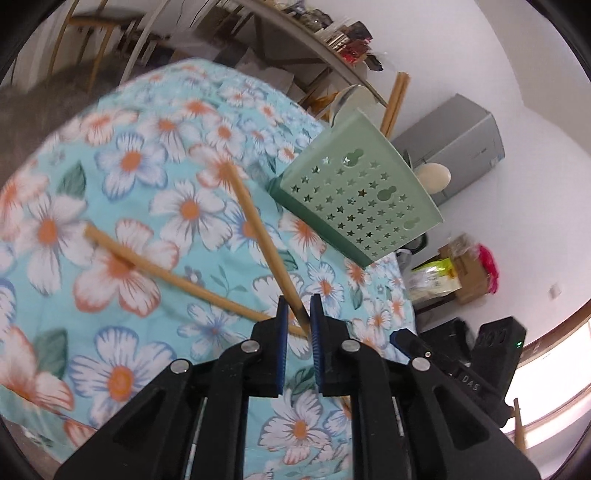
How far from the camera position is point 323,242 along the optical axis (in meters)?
0.262

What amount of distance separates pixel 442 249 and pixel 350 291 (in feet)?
5.625

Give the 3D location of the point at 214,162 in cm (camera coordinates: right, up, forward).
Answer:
(-7.5, 8.0, 18.9)

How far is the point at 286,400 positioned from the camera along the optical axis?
0.139 m

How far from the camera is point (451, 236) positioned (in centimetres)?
152.5

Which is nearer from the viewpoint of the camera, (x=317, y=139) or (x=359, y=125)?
(x=359, y=125)

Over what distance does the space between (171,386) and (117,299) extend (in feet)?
0.246

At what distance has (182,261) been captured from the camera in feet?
0.452

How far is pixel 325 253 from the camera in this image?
10.26 inches

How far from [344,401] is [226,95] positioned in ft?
1.351

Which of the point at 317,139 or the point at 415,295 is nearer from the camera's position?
the point at 317,139

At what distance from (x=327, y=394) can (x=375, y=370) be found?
0.062ft

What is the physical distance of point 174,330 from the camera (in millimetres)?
114

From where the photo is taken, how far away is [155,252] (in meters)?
0.127

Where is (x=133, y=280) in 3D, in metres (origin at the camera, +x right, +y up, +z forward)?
(-0.095, -0.018, 0.108)

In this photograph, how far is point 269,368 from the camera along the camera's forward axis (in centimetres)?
7.2

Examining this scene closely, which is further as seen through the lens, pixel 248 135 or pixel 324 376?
pixel 248 135

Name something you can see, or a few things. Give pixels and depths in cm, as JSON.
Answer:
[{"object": "floral-clothed counter", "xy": [121, 369], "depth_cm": 8.1}]
